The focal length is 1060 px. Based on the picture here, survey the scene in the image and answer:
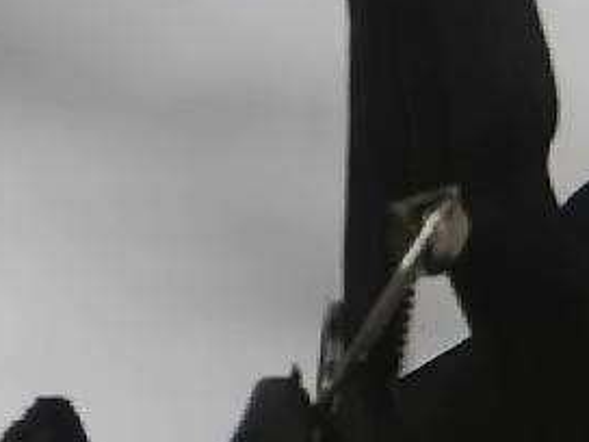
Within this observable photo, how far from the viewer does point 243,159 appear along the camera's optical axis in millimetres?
371

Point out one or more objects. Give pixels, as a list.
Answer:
- zipper (399, 276)

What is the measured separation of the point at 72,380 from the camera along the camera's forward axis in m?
0.33

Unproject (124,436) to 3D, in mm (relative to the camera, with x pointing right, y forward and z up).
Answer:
(-51, 323, -65)

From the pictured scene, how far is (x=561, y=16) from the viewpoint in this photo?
0.41 m

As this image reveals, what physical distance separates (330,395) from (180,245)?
0.802 feet

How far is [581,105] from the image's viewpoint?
38.7 centimetres

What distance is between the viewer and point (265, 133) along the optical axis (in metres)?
0.38

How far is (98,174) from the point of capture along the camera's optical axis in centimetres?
36.5

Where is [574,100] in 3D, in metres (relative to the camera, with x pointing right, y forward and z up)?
(0.103, 0.388, 0.044)

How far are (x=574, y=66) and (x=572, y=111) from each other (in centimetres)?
2.1

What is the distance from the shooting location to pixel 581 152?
0.38 m

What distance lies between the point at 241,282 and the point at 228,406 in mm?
42

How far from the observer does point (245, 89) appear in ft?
1.26

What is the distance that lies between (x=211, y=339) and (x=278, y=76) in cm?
10.4
